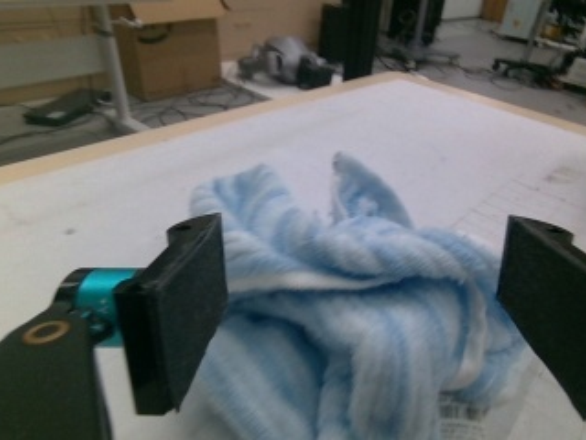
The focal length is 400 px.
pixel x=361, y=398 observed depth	13.0 cm.
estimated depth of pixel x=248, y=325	16.1 cm.
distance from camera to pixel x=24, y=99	210.9 cm.
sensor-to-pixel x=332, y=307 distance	13.5 cm.
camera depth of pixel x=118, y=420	17.1 cm.
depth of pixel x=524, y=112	51.7 cm.
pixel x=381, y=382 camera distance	12.9 cm.
